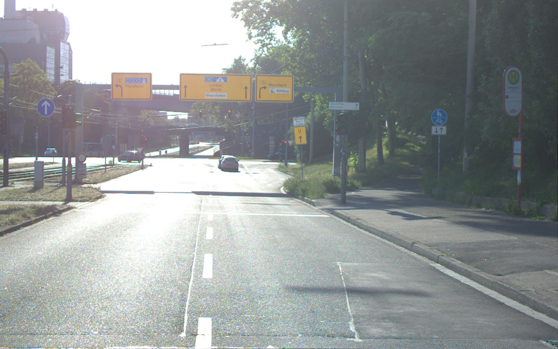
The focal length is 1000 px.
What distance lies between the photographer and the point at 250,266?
45.2ft

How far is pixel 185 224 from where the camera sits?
71.9ft

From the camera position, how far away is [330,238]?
62.9ft

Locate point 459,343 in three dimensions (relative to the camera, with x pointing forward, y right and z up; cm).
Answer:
(835, 153, -144)

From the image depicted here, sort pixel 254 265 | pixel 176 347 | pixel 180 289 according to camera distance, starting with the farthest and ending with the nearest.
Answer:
pixel 254 265, pixel 180 289, pixel 176 347

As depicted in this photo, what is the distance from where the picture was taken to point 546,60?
82.8 ft

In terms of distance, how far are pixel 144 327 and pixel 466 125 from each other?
3537cm

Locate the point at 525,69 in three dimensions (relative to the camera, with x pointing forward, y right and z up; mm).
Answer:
(23139, 5758, 2332)

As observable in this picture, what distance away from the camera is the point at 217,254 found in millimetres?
15381

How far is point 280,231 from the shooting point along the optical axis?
20810 mm

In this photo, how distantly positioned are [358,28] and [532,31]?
3602 centimetres

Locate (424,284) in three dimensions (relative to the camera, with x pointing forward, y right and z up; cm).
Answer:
(1251, 185, -142)

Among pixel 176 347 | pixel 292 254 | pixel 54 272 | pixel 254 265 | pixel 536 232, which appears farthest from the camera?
pixel 536 232

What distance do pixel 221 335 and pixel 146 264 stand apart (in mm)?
5331

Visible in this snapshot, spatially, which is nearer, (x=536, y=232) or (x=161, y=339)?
(x=161, y=339)

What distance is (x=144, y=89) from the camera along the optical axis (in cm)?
6168

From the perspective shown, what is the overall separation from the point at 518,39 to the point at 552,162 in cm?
359

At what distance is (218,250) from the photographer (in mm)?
15967

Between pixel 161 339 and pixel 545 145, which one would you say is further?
pixel 545 145

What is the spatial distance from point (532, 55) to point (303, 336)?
67.4 ft

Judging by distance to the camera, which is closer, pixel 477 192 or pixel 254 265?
pixel 254 265

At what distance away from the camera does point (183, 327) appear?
8.77 meters

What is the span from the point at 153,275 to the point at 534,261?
5271 millimetres
